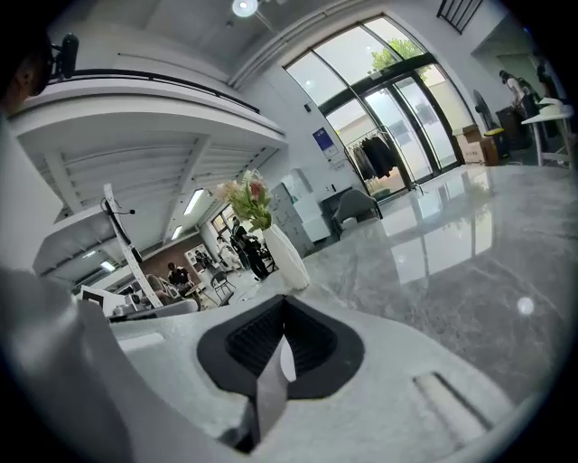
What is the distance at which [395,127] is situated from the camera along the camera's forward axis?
2.152 m

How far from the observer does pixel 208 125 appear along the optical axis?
4.350 ft

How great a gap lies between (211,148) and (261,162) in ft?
5.226

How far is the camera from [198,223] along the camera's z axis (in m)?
4.885

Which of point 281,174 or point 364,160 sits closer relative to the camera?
point 364,160

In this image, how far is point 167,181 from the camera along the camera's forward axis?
2172mm

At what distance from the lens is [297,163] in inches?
126.30

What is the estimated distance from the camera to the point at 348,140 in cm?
270.3

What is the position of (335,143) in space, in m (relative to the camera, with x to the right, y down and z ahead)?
(1.096, -1.915, 2.660)

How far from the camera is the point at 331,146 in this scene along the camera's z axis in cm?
272.3

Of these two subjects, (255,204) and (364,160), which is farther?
(364,160)

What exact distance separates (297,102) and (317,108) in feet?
1.803

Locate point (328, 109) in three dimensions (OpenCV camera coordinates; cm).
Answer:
(101.1, -287.6, 259.9)

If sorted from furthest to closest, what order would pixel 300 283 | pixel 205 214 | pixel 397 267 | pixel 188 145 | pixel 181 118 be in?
pixel 205 214 > pixel 188 145 > pixel 181 118 > pixel 300 283 > pixel 397 267

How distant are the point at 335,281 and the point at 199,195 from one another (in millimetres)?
3676

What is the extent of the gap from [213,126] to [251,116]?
897 millimetres

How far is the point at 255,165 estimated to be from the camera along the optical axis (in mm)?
3680

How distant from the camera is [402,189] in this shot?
101.46 inches

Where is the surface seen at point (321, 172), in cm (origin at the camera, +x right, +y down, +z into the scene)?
(81.8, -134.3, 303.4)

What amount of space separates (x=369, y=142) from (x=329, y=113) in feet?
4.363

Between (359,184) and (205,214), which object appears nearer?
(359,184)

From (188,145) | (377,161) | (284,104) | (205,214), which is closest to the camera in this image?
(188,145)

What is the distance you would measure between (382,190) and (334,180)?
1206 millimetres
